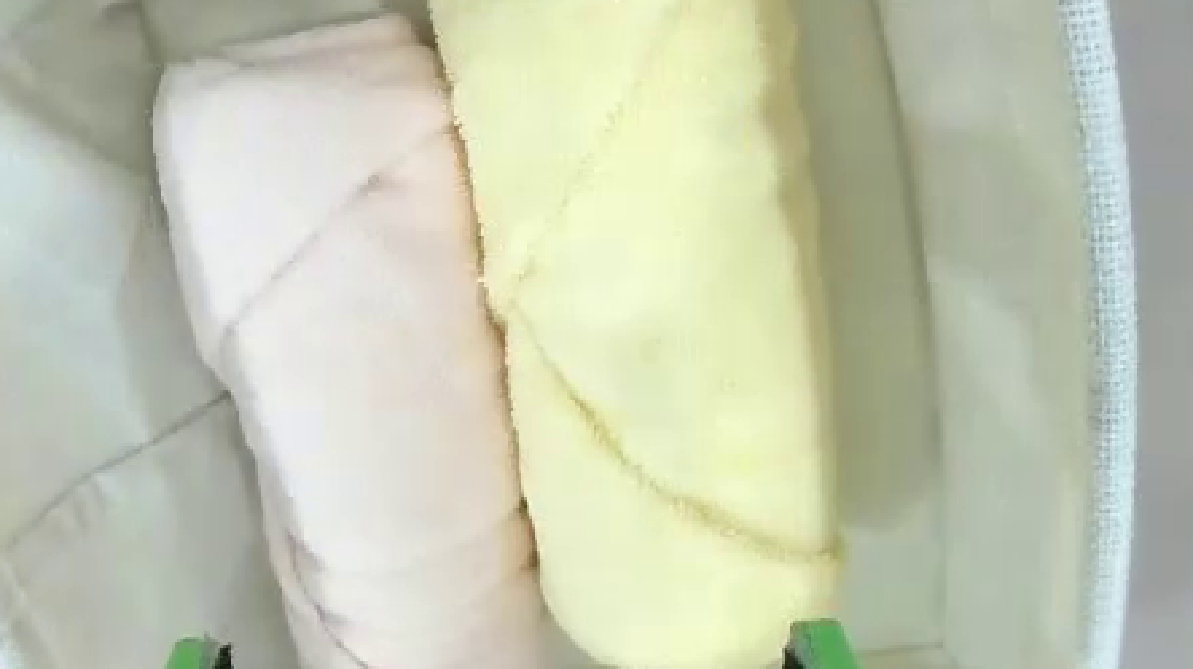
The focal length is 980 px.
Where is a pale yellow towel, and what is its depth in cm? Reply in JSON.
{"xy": [648, 208], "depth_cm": 18.2}
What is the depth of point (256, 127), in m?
0.198
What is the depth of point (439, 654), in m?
0.246
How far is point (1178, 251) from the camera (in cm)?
23.0
